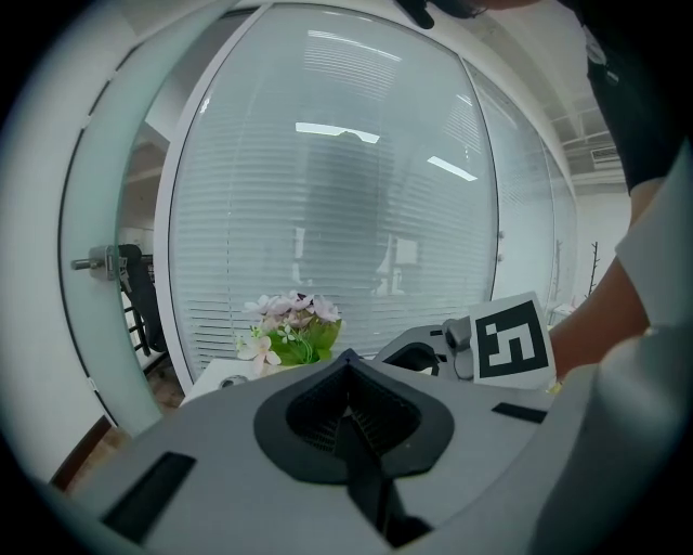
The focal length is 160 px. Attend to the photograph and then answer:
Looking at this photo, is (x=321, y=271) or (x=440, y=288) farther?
(x=440, y=288)

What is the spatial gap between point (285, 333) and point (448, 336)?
23.4 centimetres

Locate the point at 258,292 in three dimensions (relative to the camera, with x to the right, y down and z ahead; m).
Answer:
(-0.211, 0.034, 0.360)

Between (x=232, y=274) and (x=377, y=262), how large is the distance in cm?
35.9

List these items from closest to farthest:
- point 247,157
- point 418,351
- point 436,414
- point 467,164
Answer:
point 436,414, point 418,351, point 247,157, point 467,164

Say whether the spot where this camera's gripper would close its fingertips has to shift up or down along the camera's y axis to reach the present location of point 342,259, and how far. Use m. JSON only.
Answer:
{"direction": "up", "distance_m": 0.098}

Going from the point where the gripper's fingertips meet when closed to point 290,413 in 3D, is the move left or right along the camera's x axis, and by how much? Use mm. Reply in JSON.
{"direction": "left", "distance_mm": 29}

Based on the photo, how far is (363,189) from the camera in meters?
0.377

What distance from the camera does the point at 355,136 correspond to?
348mm

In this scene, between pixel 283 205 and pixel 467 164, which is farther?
pixel 467 164

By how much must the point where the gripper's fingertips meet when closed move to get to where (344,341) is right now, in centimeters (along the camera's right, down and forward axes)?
(-1.4, 12.2, 32.0)

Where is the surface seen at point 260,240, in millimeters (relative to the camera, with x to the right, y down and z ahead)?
(-198, -87, 344)

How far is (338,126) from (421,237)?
0.379 metres

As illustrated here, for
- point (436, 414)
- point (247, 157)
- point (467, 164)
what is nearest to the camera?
point (436, 414)

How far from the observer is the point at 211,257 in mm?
322

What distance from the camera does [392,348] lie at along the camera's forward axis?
0.193 meters

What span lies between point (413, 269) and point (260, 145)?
51.3cm

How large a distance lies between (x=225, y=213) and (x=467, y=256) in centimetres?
71.7

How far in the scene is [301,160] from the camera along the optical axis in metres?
0.333

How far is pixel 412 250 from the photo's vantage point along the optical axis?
43.3 centimetres

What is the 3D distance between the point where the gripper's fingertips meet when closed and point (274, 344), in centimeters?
19.6

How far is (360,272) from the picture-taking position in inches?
16.13

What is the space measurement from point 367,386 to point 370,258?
0.354 m

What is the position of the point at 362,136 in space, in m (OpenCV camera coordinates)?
(0.040, -0.375, 0.351)

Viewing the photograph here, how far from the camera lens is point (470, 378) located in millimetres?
110

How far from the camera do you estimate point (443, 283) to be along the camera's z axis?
1.563 feet
